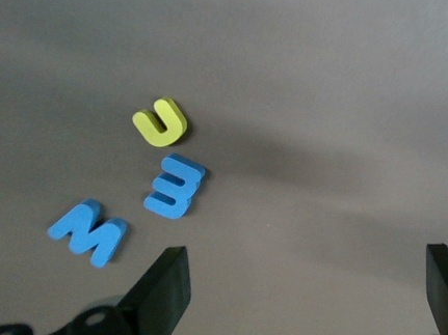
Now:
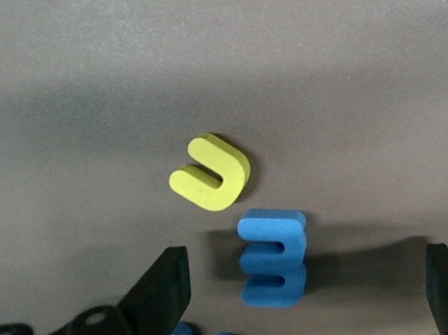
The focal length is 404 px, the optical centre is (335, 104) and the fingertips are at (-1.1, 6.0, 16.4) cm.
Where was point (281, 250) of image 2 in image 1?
[181, 184]
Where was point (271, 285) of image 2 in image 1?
[166, 202]
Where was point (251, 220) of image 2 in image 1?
[171, 160]
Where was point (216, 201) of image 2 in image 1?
[156, 140]
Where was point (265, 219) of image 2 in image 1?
[181, 163]
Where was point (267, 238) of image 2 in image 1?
[177, 174]
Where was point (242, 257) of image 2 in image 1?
[155, 179]
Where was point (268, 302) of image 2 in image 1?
[159, 211]
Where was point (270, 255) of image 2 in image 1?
[173, 185]
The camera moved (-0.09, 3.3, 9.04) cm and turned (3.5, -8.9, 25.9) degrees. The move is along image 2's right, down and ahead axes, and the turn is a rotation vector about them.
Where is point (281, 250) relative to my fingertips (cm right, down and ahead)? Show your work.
Match in image 1: (181, 184)
Lens distortion: small
Corrected for the turn = (181, 184) rotated by (-3.5, 8.9, -25.9) degrees = (299, 250)
Parallax in x = 299 - 281 = 18 px
Pixels from centre = 299 - 335 = -36 px
Depth = (focal length × move right - pixels from centre × move ahead) / parallax = (404 × (-0.09) - (-36) × 9.04) / 18 = (-36.36 - (-325.44)) / 18 = 289.08 / 18 = 16.1 cm
Right of the camera = (x - centre x) × depth / focal length = (281 - 335) × 16.1 / 404 = -2.2 cm
Down from the camera = (y - centre y) × depth / focal length = (250 - 104) × 16.1 / 404 = 5.8 cm
Offset = (right, down, depth) - fingertips = (-2.2, 5.8, 16.1) - (-1.1, 6.0, 16.4) = (-1.1, -0.2, -0.3) cm
Between the fingers? yes
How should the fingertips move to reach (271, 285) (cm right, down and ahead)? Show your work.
Match in image 1: (166, 202)
Lens distortion: small
Corrected for the turn = (166, 202) rotated by (-3.5, 8.9, -25.9) degrees = (294, 273)
Parallax in x = 294 - 271 = 23 px
Pixels from centre = 294 - 335 = -41 px
Depth = (focal length × move right - pixels from centre × move ahead) / parallax = (404 × (-0.09) - (-41) × 9.04) / 23 = (-36.36 - (-370.64)) / 23 = 334.28 / 23 = 14.5 cm
Right of the camera = (x - centre x) × depth / focal length = (271 - 335) × 14.5 / 404 = -2.3 cm
Down from the camera = (y - centre y) × depth / focal length = (285 - 104) × 14.5 / 404 = 6.5 cm
Offset = (right, down, depth) - fingertips = (-2.3, 6.5, 14.5) - (-1.1, 6.0, 16.4) = (-1.2, 0.5, -1.9) cm
Between the fingers? yes
